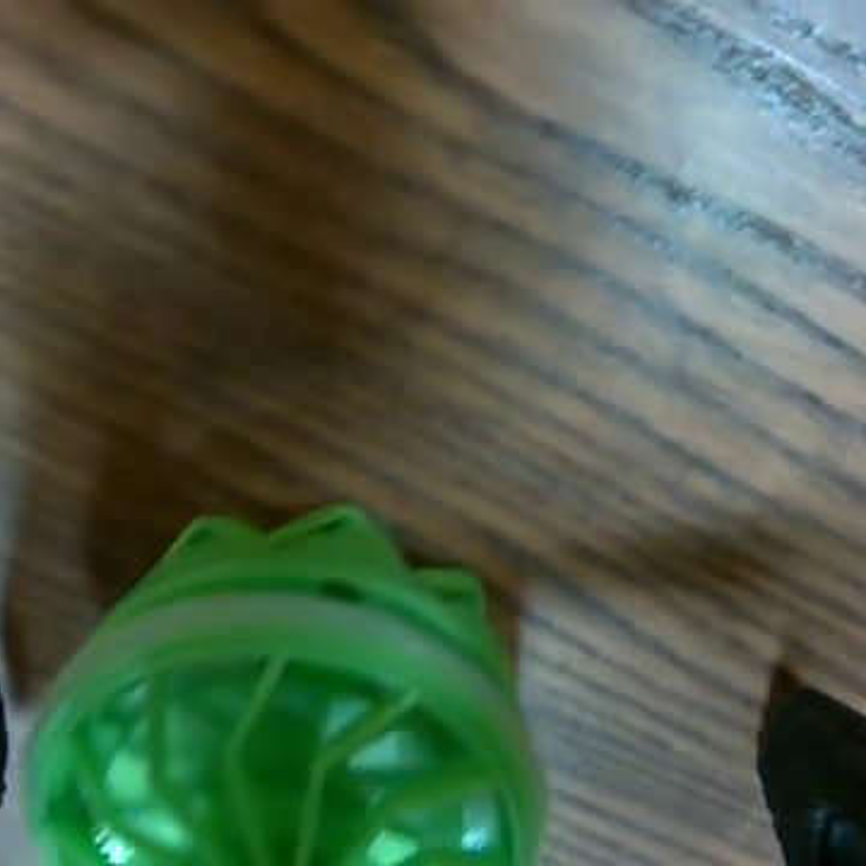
From the jaws, how far left or right is the ball @ (285, 698)? Roughly is fine. Don't use digits. Answer: eight millimetres to the left
wrist view, how much up or down to line the jaws with the ball @ (285, 698)? Roughly is fine. Don't use digits. Answer: nineteen millimetres up
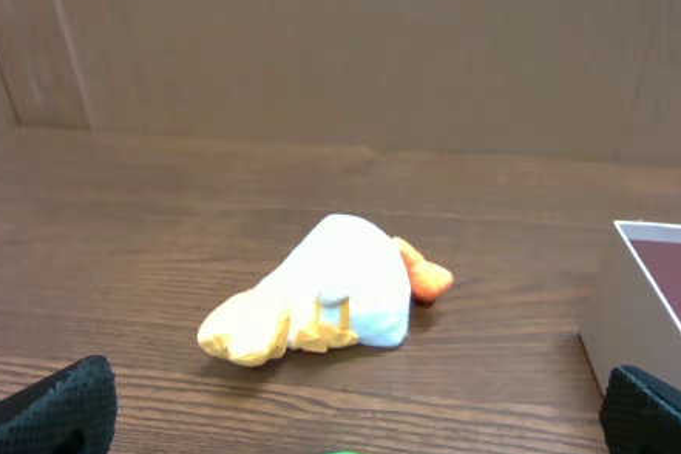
From the jaws, how far left or right is the duck @ (323, 306)? Roughly is fine. Don't use digits. Answer: twenty-three millimetres to the left
